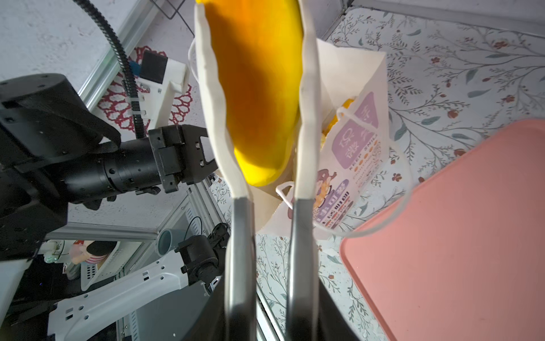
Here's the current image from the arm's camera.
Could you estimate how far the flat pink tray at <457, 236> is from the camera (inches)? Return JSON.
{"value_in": 12.2}

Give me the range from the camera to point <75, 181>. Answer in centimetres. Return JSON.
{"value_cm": 19.7}

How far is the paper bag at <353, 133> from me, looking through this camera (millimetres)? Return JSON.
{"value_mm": 228}

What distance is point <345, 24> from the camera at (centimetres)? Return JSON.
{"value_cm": 56.8}

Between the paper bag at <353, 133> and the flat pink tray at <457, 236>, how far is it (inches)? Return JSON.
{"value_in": 10.3}

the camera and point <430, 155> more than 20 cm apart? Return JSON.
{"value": true}

